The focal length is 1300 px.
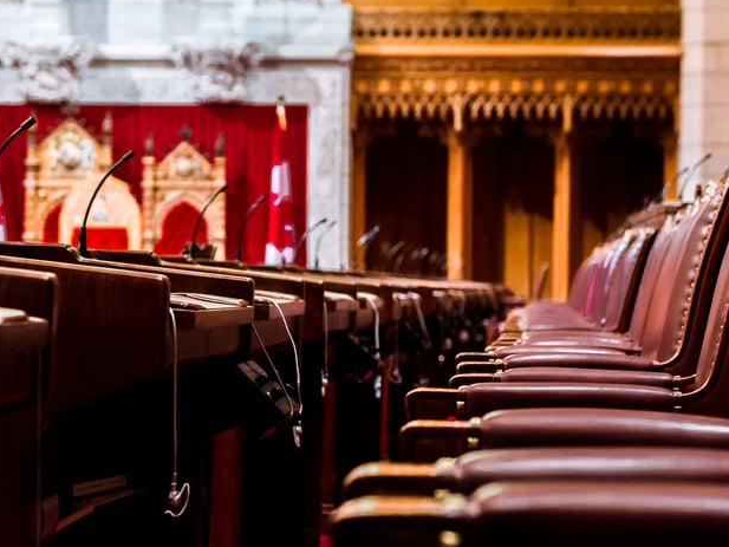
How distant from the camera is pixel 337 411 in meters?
4.47

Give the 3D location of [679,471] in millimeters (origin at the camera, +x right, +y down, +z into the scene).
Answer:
(271, 171, 1115)

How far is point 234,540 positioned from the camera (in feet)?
9.95

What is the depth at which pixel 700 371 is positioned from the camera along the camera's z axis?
1.89 meters

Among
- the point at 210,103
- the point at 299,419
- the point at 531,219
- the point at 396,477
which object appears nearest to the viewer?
the point at 396,477

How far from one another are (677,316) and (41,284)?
146 centimetres

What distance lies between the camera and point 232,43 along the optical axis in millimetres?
11586

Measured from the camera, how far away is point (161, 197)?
37.5 feet

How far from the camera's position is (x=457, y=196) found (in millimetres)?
12491

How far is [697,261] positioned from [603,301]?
329 centimetres

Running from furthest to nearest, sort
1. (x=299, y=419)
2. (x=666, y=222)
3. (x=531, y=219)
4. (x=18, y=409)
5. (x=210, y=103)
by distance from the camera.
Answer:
(x=531, y=219) > (x=210, y=103) > (x=666, y=222) > (x=299, y=419) > (x=18, y=409)

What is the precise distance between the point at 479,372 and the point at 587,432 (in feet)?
2.67

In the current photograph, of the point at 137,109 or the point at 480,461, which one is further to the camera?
the point at 137,109

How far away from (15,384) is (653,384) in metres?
1.10

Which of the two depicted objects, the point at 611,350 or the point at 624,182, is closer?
the point at 611,350

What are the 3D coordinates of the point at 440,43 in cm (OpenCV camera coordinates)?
(70, -213, 1214)

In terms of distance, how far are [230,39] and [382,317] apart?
796 cm

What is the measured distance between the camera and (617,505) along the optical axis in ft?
2.86

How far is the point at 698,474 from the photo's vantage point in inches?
43.6

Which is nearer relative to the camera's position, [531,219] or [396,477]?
[396,477]

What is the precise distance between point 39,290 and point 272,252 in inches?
282

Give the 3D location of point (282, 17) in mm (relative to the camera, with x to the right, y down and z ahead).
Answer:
(-753, -2363, 12102)

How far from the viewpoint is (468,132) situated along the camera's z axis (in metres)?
12.6
